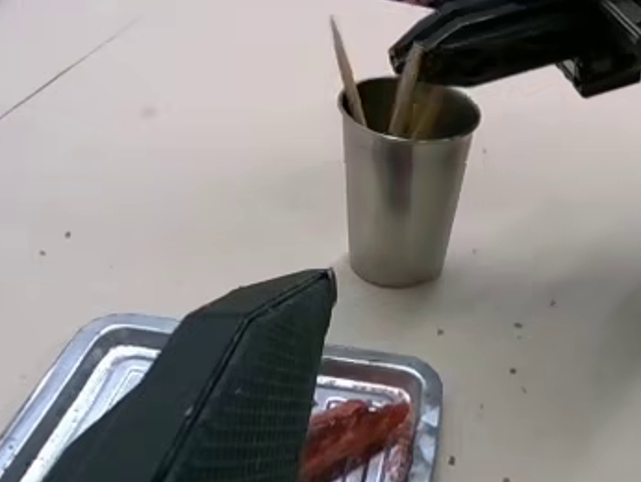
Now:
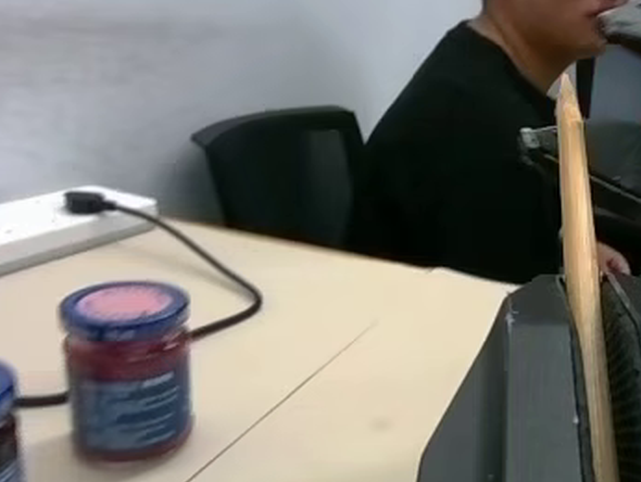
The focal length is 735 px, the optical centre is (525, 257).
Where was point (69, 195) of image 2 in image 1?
out of view
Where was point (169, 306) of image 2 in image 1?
out of view
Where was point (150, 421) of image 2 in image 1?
out of view
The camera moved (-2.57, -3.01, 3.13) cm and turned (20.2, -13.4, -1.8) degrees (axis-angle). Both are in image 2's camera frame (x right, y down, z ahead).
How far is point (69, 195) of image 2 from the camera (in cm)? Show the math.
Match in image 1: out of view, so can't triangulate
Depth ≈ 65.5 cm
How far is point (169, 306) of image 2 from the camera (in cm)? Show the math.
Match in image 1: out of view, so can't triangulate
Depth ≈ 36.1 cm
